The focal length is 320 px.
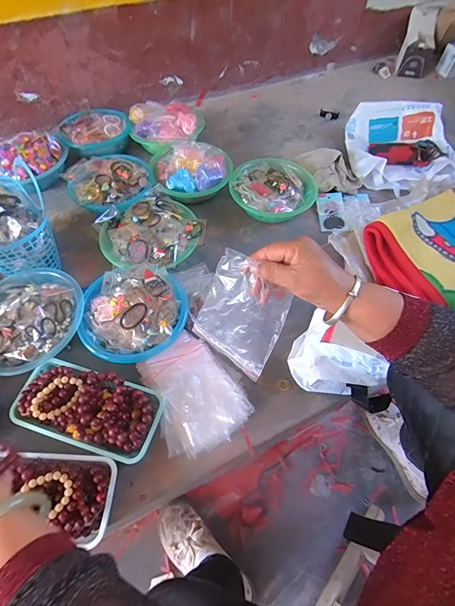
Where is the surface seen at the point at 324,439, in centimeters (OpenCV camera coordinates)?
(24.0, 33.7, 78.9)

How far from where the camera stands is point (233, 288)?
1.346 ft

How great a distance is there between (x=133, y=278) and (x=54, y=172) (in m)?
0.505

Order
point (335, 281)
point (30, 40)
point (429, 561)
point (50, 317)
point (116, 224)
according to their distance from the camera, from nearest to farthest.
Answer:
point (429, 561) → point (335, 281) → point (50, 317) → point (116, 224) → point (30, 40)

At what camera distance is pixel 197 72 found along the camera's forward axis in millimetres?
1165

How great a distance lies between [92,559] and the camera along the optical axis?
0.277 meters

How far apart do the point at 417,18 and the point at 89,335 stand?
5.851ft

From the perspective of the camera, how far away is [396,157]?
3.322 ft

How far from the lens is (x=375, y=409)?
0.663 meters

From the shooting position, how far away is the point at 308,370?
643 millimetres

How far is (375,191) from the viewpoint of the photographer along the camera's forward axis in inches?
38.43

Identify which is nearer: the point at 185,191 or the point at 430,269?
the point at 430,269

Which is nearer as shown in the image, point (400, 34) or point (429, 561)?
point (429, 561)

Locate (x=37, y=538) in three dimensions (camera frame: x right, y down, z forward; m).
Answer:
(-0.169, 0.210, 0.285)

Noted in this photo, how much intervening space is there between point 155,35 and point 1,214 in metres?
0.792

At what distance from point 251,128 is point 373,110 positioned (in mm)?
406

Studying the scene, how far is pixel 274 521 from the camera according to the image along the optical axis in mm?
703

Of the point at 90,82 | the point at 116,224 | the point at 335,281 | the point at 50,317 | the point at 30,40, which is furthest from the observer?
the point at 90,82

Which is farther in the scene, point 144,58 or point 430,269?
point 144,58

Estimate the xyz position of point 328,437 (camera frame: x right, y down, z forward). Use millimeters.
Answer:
(251, 334, 792)

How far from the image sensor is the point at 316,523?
0.703 metres

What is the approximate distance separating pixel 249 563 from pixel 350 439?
35.5 cm

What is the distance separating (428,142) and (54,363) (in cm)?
121.5
